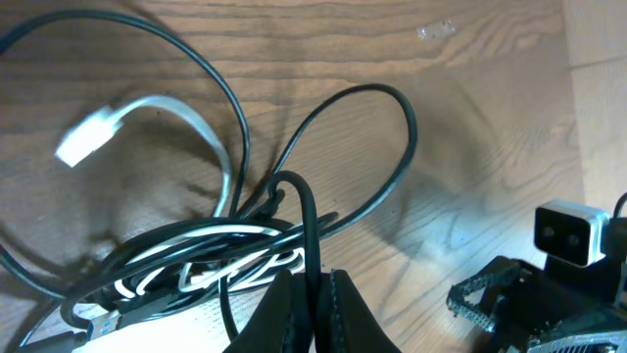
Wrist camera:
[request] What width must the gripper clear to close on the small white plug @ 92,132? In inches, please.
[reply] 0.6
